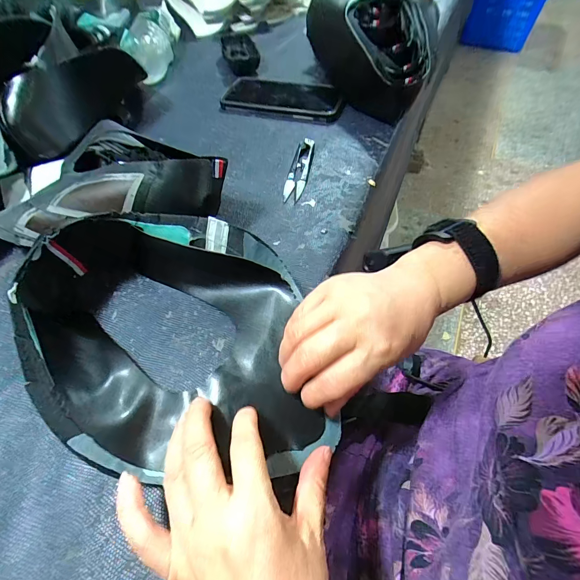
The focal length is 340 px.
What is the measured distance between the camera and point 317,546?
0.173 m

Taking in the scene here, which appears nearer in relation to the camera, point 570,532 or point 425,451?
point 570,532

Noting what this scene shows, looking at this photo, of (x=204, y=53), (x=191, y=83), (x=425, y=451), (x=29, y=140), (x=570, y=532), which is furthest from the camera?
(x=204, y=53)

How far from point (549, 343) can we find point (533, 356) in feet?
0.038

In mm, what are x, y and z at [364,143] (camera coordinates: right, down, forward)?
(90, -176, 409)

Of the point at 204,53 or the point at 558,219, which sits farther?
the point at 204,53

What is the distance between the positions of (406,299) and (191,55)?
0.645 meters

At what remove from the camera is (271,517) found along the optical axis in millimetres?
159

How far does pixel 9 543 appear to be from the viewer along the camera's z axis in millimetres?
193

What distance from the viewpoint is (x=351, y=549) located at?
0.944 feet

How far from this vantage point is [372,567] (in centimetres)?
25.9

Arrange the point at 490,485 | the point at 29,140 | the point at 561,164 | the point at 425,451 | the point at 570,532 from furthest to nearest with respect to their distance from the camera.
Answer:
the point at 561,164 → the point at 29,140 → the point at 425,451 → the point at 490,485 → the point at 570,532

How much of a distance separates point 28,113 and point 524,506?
0.499m

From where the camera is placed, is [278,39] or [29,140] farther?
[278,39]

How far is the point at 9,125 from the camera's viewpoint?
0.338 metres

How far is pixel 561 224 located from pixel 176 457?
294 millimetres

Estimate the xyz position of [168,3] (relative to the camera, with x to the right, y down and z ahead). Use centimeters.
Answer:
(-25.1, -59.5, 70.4)

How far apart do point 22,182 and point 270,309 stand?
0.290 meters

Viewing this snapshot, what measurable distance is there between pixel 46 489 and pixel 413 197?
4.892 ft

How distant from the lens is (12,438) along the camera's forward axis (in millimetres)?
225

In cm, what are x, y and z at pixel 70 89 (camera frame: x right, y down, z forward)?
(-24.1, -21.9, 37.2)

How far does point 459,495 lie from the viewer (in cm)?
19.9

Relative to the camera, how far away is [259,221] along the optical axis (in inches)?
13.31
